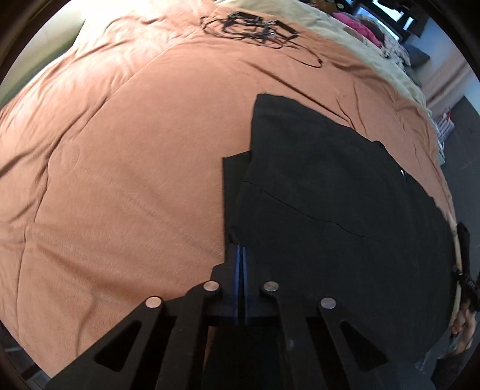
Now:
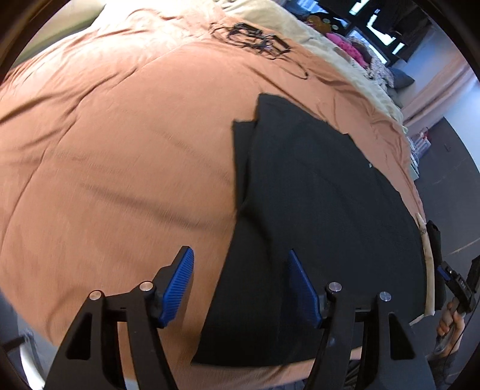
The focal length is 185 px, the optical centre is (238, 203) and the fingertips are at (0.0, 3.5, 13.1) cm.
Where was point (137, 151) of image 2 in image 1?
[109, 224]
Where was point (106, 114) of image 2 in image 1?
[73, 174]
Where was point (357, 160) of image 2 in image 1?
[390, 174]
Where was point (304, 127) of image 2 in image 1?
[323, 146]
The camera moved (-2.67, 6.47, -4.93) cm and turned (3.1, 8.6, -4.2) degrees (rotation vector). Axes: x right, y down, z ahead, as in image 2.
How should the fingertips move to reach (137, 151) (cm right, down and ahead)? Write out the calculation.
Match in image 1: (109, 224)
Lens distortion: too large to triangulate
Depth by eye ≈ 14.9 cm
Right of the camera ≈ -9.4 cm
Down from the camera ≈ -4.9 cm
Offset = (right, down, depth) - fingertips = (-9.4, -4.9, 14.9) - (0.0, 3.5, 13.1) = (-9.4, -8.4, 1.8) cm
Between the fingers? no
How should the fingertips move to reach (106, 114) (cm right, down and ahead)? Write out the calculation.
Match in image 1: (73, 174)
Lens distortion: too large to triangulate
Depth by eye ≈ 14.9 cm
Right of the camera ≈ -14.7 cm
Down from the camera ≈ -9.9 cm
Offset = (right, down, depth) - fingertips = (-14.7, -9.9, 14.9) - (0.0, 3.5, 13.1) = (-14.7, -13.4, 1.8) cm
Between the fingers? no
